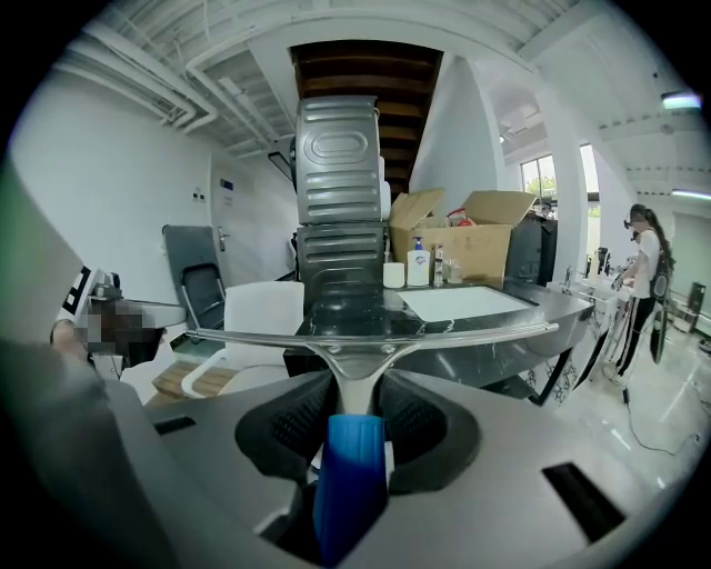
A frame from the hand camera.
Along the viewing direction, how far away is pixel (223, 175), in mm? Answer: Around 1765 mm
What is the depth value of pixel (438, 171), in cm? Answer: Around 153.1 cm
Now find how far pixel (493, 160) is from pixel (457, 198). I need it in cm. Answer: Around 51.6 cm
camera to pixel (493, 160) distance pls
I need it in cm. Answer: Around 80.6 cm
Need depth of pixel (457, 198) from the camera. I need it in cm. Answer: Around 131.8 cm
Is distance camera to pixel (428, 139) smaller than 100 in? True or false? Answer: True
